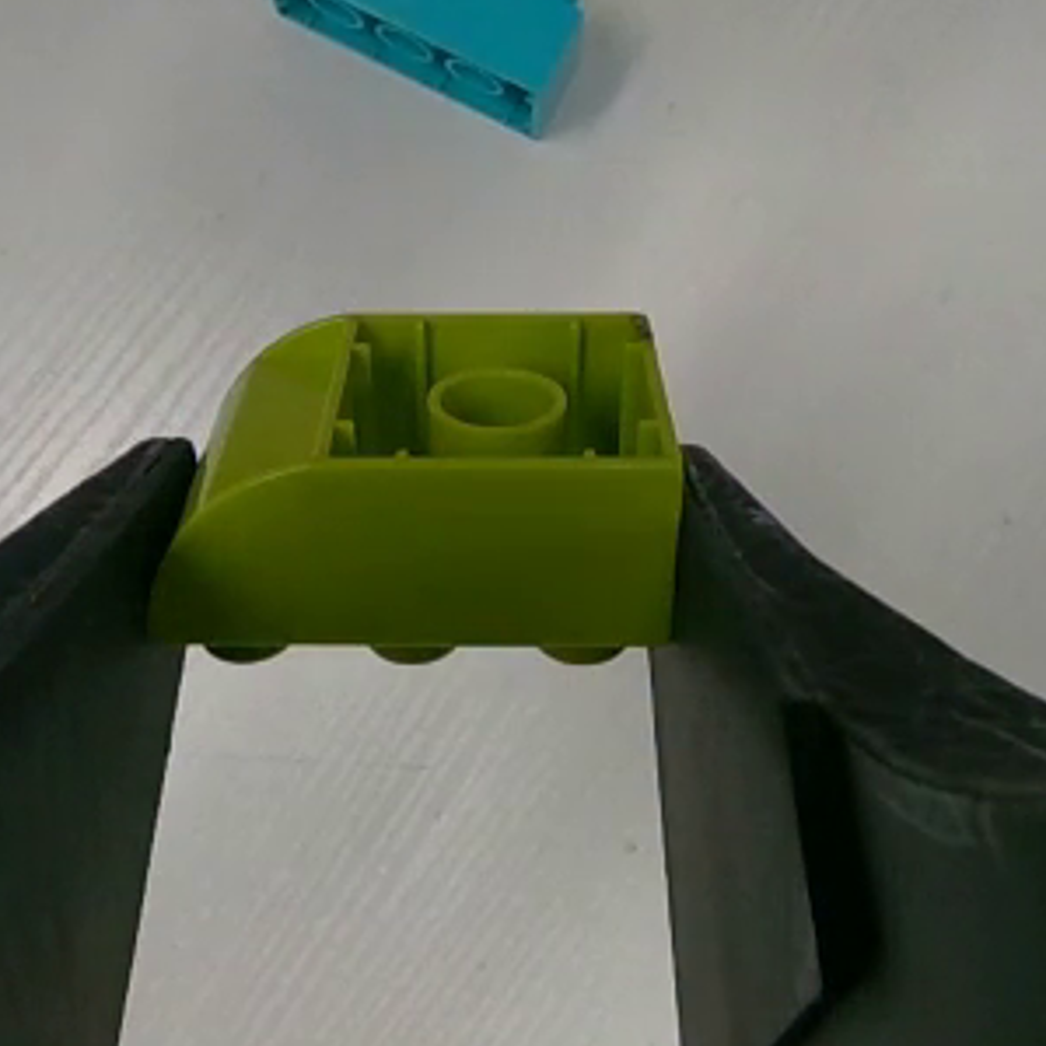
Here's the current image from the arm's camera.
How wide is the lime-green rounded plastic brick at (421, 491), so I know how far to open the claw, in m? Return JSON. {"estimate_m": 0.042}
